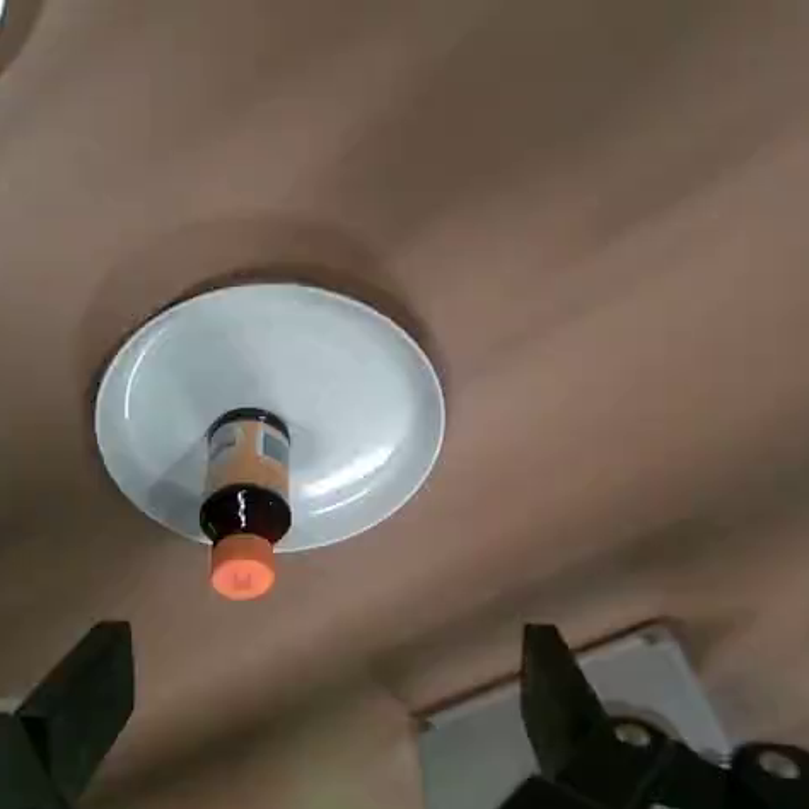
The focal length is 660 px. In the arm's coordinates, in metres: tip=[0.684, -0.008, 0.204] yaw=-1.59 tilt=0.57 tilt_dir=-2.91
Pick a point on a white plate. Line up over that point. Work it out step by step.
White plate: at (304, 354)
Where the gripper would land: (288, 261)
Gap right in the image ~ 0.004 m
Gap up in the image ~ -0.051 m
Image right, in the arm's axes = (cos(yaw), sin(yaw)) = (cos(-1.59), sin(-1.59)) = (-0.019, -1.000)
Image up, in the arm's axes = (-sin(yaw), cos(yaw)) = (1.000, -0.019)
Move = gap right * image right + gap up * image up = 0.004 * (-0.019, -1.000) + (-0.051) * (1.000, -0.019) = (-0.051, -0.003) m
Target = tip + move = (0.684, -0.008) + (-0.051, -0.003) = (0.633, -0.011) m
Length of the move = sqrt((-0.051)**2 + (-0.003)**2) = 0.051 m
Lined up before the move (within 0.02 m)? 0.051 >= 0.02, so no
